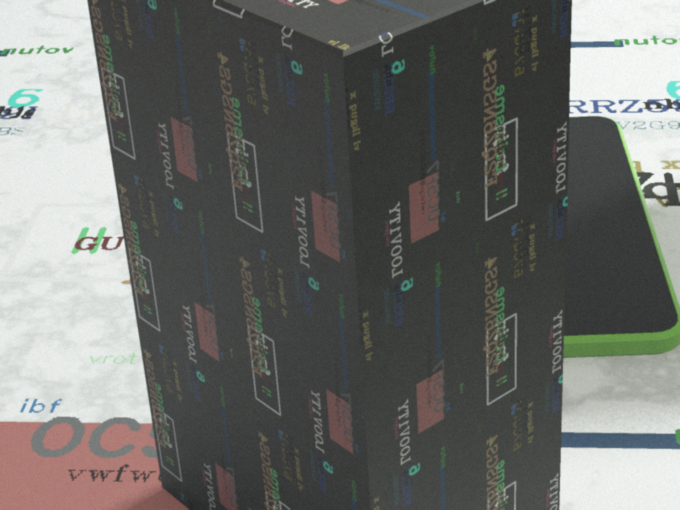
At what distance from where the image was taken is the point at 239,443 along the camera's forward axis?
376mm

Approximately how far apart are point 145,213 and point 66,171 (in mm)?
239

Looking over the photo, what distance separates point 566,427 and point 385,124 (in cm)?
17.4

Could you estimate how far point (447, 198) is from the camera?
0.315 m

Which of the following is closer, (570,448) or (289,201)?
(289,201)

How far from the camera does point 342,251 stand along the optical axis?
306mm

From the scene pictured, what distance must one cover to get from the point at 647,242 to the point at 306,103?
0.244 m

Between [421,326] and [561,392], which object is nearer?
[421,326]

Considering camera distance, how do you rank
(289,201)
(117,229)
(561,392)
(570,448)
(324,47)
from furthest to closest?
(117,229)
(570,448)
(561,392)
(289,201)
(324,47)

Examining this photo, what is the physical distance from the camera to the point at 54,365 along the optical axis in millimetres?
483

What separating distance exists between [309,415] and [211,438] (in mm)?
53

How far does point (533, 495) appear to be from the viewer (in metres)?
0.381

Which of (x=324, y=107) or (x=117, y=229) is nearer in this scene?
(x=324, y=107)

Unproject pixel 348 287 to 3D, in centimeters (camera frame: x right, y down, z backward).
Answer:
(0.2, 0.7, -30.9)

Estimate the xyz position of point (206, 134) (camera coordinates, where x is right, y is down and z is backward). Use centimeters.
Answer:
(-3.0, -2.7, -33.0)

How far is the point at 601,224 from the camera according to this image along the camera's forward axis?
523 millimetres

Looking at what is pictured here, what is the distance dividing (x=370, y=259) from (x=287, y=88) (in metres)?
0.039

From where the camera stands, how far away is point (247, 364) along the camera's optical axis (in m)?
0.357

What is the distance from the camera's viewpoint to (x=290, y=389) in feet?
1.132

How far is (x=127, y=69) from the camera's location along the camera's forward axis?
347 mm

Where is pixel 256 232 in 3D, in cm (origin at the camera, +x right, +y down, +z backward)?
(-1.9, -0.5, -33.0)

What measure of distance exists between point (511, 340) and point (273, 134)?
0.081m

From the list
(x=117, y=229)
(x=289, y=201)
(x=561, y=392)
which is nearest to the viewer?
(x=289, y=201)
